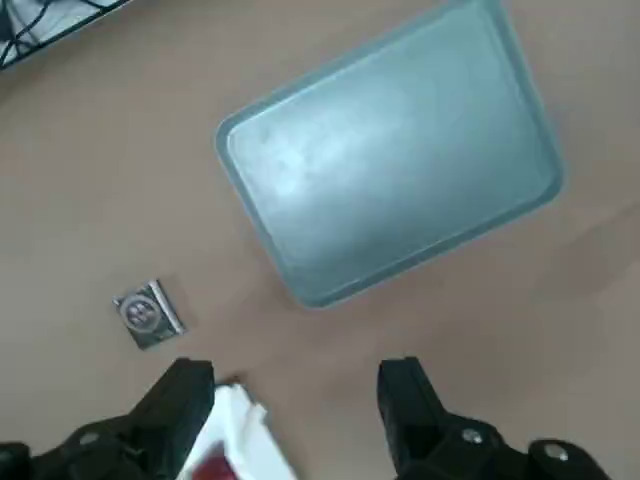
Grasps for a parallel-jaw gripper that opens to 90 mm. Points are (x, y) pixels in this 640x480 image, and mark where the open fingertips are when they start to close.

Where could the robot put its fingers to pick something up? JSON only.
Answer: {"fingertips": [[114, 308], [177, 293]]}

